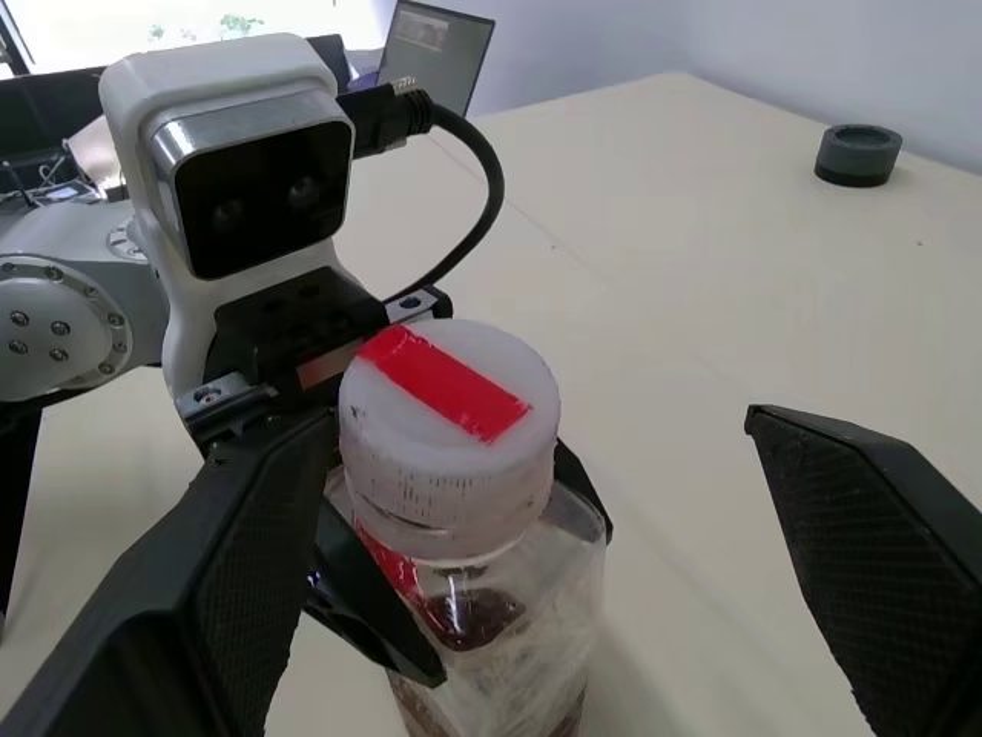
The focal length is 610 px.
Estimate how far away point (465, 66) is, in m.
0.879
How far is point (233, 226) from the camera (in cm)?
13.4
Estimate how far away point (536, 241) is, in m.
0.501
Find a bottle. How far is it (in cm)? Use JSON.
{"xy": [488, 548], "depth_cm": 10.7}
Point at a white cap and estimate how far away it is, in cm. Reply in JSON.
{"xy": [448, 476], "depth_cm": 9.4}
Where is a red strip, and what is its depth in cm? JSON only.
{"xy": [418, 367], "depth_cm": 10.9}
